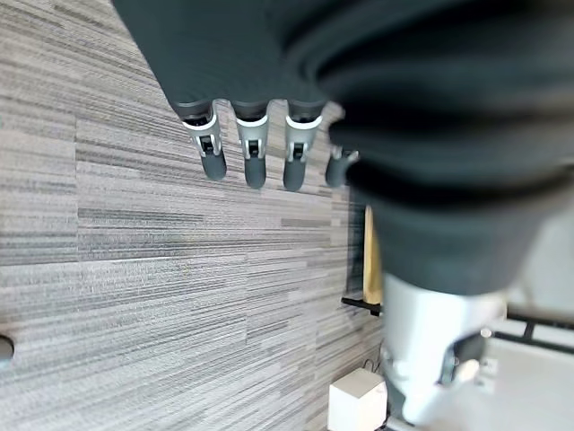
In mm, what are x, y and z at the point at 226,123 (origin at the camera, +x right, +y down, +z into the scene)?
(-179, -292, 741)

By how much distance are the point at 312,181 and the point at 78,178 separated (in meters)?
0.694

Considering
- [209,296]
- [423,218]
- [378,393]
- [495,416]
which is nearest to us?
[423,218]

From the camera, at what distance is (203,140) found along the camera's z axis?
0.134 m

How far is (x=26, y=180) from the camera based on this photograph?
458 millimetres

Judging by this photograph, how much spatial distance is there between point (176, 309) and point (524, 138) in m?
0.743

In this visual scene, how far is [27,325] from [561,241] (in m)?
1.480

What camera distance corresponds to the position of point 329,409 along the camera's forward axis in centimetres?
117.4

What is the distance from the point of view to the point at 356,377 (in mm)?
1221

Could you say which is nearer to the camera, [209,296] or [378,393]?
[209,296]

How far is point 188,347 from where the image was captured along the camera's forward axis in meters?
0.712

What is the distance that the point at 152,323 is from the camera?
64.1cm

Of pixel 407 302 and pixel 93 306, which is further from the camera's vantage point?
pixel 93 306

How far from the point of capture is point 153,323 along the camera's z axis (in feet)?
2.115

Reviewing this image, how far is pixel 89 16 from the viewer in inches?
19.49

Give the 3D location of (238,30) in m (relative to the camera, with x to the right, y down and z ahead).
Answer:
(-0.012, -0.044, 0.060)

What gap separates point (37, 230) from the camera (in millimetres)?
475

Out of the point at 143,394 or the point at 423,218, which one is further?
the point at 143,394

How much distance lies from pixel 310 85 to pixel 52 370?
690 mm

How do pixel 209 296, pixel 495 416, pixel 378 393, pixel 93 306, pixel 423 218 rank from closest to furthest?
pixel 423 218 → pixel 93 306 → pixel 209 296 → pixel 378 393 → pixel 495 416

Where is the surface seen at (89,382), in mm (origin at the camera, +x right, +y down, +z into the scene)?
(-409, 300, 554)

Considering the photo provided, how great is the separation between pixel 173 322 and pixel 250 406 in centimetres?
40.2

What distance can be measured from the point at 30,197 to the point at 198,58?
1.893 feet
